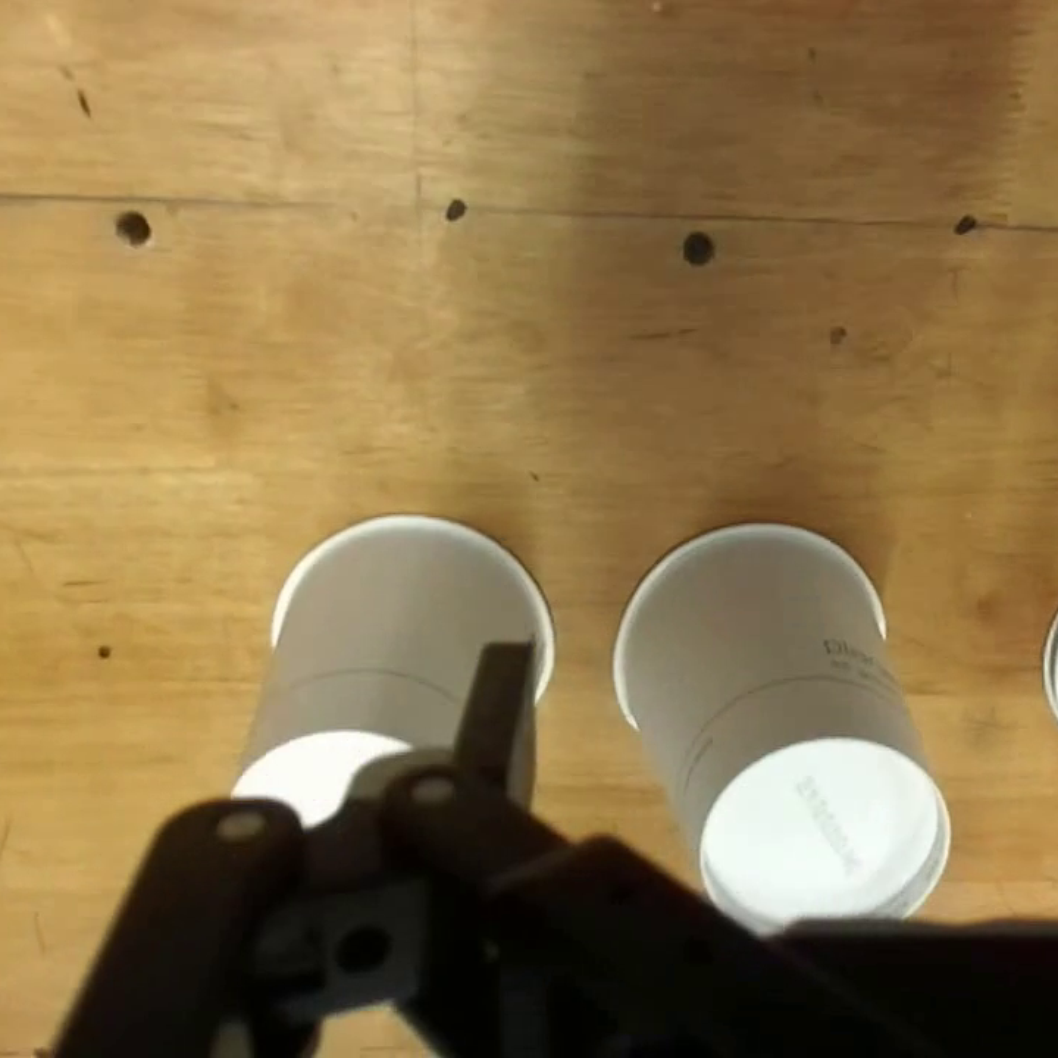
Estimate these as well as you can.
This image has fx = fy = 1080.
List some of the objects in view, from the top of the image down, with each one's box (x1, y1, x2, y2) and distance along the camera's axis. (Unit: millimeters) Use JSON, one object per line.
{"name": "white paper cup", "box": [232, 516, 554, 826], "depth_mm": 283}
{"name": "white paper cup", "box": [614, 525, 949, 930], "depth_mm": 268}

